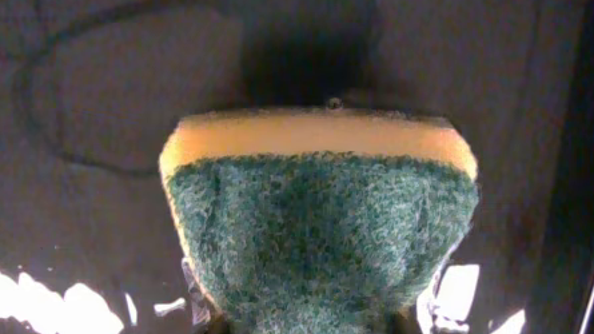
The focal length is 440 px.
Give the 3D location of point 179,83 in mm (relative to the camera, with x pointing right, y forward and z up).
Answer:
(-25, 94, 18)

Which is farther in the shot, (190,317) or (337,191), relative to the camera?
(190,317)

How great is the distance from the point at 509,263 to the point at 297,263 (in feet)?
0.208

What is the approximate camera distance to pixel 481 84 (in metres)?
0.092

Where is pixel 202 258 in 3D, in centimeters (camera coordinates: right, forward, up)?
(-1.6, 7.4, -1.6)

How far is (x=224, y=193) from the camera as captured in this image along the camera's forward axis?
2.75 inches

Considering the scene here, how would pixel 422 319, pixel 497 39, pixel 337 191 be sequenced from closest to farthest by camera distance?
pixel 337 191 → pixel 497 39 → pixel 422 319

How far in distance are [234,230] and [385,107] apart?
0.143 feet

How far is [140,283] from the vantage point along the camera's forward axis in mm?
110

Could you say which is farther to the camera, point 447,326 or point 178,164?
point 447,326

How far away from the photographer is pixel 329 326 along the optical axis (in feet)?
0.254

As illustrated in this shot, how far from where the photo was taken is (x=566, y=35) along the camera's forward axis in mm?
88

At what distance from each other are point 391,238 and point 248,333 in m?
0.031

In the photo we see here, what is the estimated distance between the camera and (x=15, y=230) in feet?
0.345

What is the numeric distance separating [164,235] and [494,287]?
8.4 cm

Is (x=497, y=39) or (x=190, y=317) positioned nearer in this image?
(x=497, y=39)

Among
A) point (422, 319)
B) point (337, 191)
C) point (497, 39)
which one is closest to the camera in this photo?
point (337, 191)

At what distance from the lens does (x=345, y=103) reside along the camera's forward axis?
0.093 meters

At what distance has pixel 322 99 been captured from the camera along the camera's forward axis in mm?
93

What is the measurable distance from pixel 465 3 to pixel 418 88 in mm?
19

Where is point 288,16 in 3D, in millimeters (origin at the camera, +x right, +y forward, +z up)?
(-2, 89, 30)

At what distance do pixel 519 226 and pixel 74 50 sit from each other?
10.8 cm

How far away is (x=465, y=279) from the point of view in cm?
10.8
